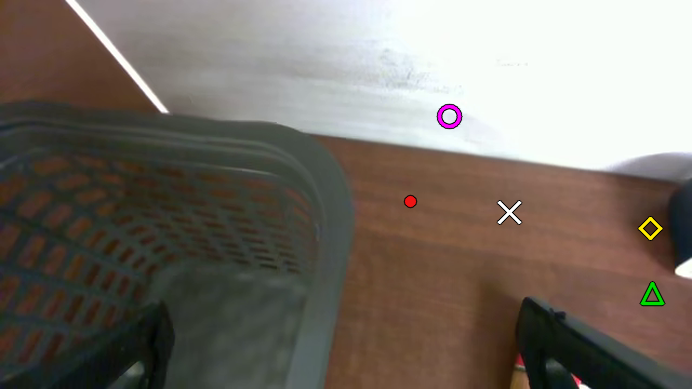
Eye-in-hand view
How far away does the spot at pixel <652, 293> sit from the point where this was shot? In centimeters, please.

43 centimetres

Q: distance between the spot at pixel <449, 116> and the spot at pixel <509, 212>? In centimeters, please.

16 centimetres

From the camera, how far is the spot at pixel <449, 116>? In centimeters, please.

48 centimetres

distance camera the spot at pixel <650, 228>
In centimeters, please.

46 centimetres

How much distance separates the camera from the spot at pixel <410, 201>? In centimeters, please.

51 centimetres

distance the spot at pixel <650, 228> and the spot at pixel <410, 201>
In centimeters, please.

32 centimetres

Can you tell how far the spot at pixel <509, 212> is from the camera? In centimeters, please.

49 centimetres

